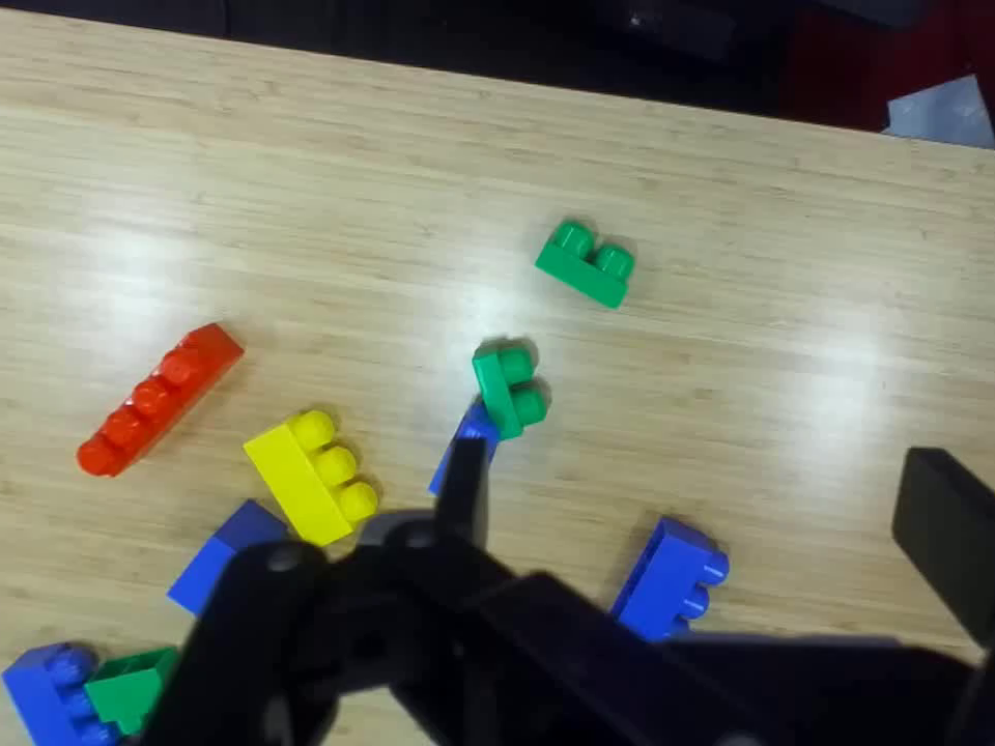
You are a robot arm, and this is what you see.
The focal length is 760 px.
the separate green brick at pixel column 586, row 264, width
Reply in plain English. Somewhere near 61 mm.
Give me the range from the camera to the bigger blue brick at pixel column 665, row 581. Reply in plain English. The depth is 556 mm.
Guess how far the separate green brick at pixel column 586, row 264 is from the lens. Reply in plain English. It's roughly 496 mm from the lens.
